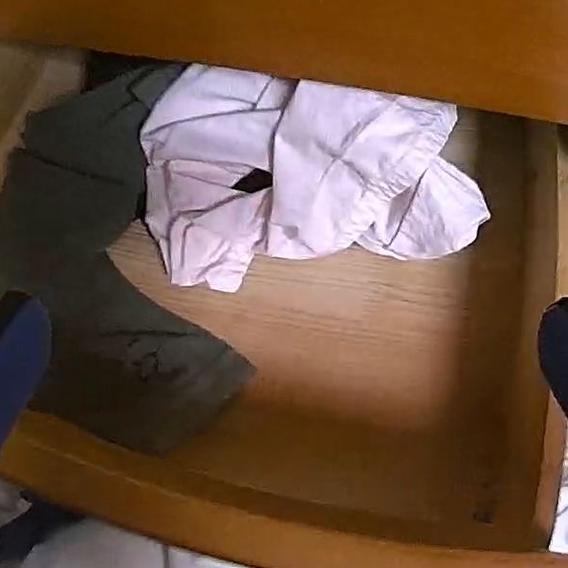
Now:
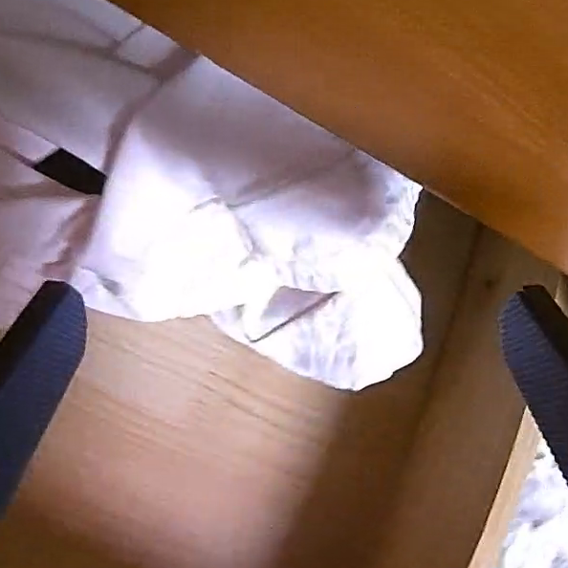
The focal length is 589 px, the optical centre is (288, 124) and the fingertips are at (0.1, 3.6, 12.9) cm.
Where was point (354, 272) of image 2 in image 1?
[416, 167]
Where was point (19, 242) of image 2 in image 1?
[233, 229]
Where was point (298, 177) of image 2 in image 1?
[365, 124]
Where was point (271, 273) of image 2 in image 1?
[379, 193]
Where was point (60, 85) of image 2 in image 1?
[230, 134]
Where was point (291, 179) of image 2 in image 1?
[362, 127]
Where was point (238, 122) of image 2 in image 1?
[327, 111]
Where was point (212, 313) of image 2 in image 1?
[358, 238]
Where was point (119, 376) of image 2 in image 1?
[315, 299]
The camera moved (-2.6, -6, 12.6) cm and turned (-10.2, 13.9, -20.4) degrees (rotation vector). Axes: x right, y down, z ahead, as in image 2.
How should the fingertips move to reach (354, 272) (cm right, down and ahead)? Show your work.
In image 1: (416, 167)
Lens distortion: small
With the camera's turn undone = (416, 167) rotated by (10.2, -13.9, 20.4) degrees = (270, 80)
Parallax in y = 80 − 272 = -192 px
Pixels from centre = 80 − 124 = -44 px
Depth = (focal length × move down − pixels from centre × move ahead) / parallax = (589 × (-6) − (-44) × 12.6) / (-192) = (-3534 − (-554.4)) / (-192) = -2979.6 / (-192) = 15.5 cm
Right of the camera = (x − centre x) × depth / focal length = (354 − 288) × 15.5 / 589 = 1.7 cm
Down from the camera = (y − centre y) × depth / focal length = (272 − 124) × 15.5 / 589 = 3.9 cm
From the fingertips = (right, down, depth) − fingertips = (1.7, 3.9, 15.5) − (0.1, 3.6, 12.9) = (1.6, 0.3, 2.6) cm
If I closed now, would that point be between the fingertips? no
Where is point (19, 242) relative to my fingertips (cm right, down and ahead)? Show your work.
In image 1: (233, 229)
Lens distortion: noticeable, but triangulation still works here
With the camera's turn undone = (233, 229) rotated by (10.2, -13.9, 20.4) degrees = (70, 75)
Parallax in y = 75 − 242 = -167 px
Pixels from centre = 75 − 124 = -49 px
Depth = (focal length × move down − pixels from centre × move ahead) / parallax = (589 × (-6) − (-49) × 12.6) / (-167) = (-3534 − (-617.4)) / (-167) = -2916.6 / (-167) = 17.5 cm
Right of the camera ≈ -8.8 cm
Down from the camera ≈ 3.8 cm
From the fingertips = (right, down, depth) − fingertips = (-8.8, 3.8, 17.5) − (0.1, 3.6, 12.9) = (-8.9, 0.2, 4.6) cm
If I closed now, would that point be between the fingertips? no
